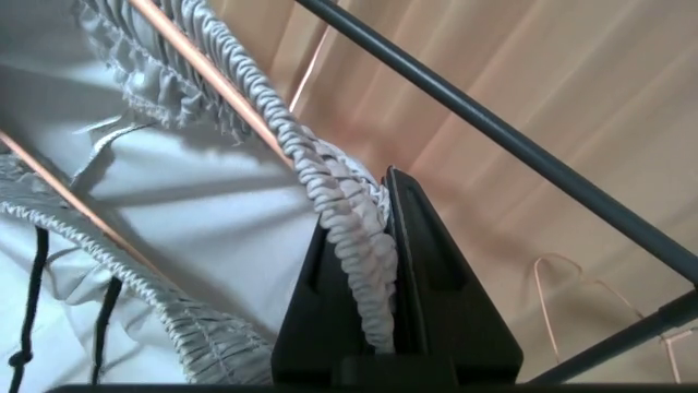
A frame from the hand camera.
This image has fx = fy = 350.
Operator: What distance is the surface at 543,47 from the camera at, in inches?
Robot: 19.7
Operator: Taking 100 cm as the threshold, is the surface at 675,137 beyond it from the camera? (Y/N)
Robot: N
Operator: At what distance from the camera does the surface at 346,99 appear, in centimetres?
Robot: 66.1
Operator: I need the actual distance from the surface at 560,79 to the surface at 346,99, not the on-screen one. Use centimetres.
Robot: 34.9
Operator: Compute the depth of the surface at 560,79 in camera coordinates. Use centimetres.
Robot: 51.4
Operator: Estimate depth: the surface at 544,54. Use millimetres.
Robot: 505
